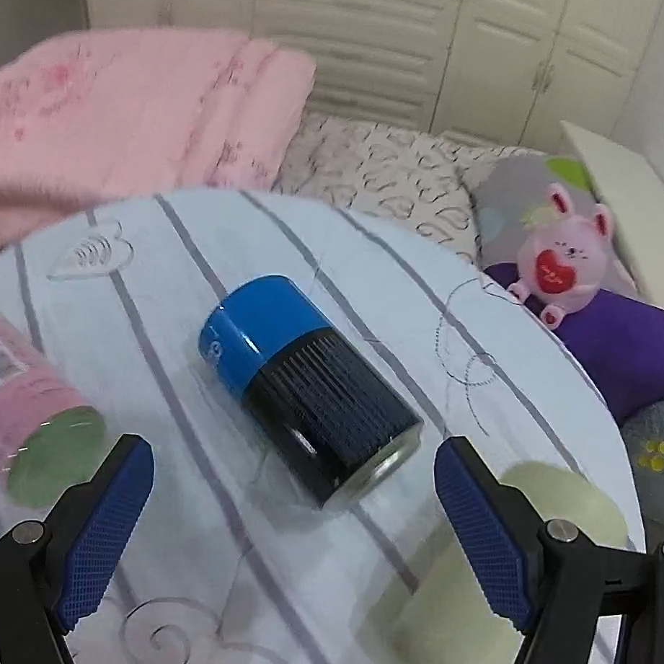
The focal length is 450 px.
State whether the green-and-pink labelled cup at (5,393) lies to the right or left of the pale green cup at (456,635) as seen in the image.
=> left
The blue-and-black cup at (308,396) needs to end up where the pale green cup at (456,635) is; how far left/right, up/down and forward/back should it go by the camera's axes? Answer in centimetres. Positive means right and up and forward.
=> (5.5, -8.7, -5.8)
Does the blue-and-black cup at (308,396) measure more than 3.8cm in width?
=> yes
